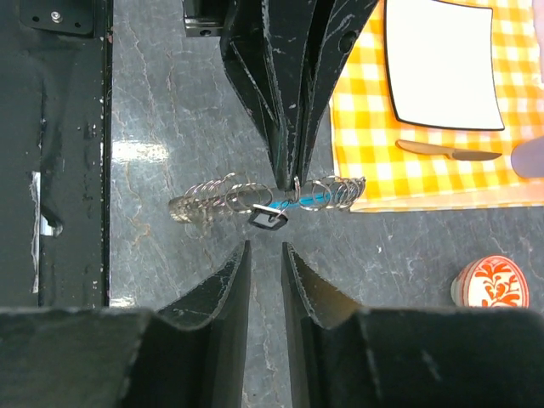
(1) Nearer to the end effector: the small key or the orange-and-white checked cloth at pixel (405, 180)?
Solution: The small key
